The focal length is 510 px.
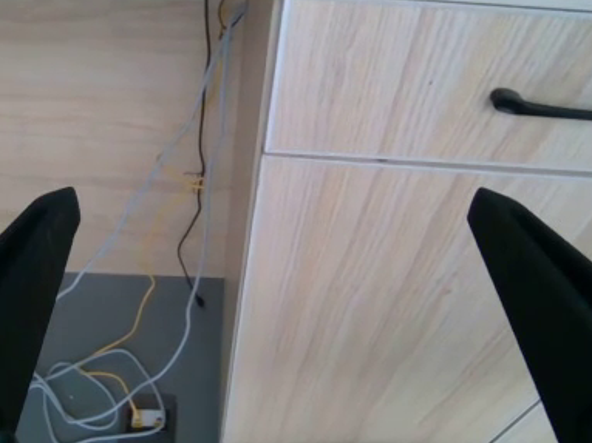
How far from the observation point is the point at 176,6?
790 millimetres

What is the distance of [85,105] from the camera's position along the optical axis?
905 millimetres

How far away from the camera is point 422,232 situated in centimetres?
44.5

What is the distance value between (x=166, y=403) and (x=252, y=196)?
815mm

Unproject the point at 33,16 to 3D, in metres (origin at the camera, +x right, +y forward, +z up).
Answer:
(-0.415, 0.785, 0.326)

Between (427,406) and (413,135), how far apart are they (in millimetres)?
497

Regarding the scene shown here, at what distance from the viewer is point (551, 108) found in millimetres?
342

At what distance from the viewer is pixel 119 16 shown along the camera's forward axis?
0.79 metres

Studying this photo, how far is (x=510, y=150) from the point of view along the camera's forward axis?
383mm

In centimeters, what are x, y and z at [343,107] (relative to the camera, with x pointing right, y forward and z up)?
(3.1, 34.1, 7.3)

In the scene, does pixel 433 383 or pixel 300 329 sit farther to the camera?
pixel 433 383

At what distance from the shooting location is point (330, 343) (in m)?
0.58

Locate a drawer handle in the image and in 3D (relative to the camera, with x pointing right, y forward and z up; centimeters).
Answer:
[577,113], at (17.5, 34.2, 6.7)

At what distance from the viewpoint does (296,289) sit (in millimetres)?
496

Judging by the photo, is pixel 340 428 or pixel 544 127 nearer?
pixel 544 127

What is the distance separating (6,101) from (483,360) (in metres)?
0.87

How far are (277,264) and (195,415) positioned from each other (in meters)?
0.73

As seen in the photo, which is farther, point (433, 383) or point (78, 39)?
point (78, 39)
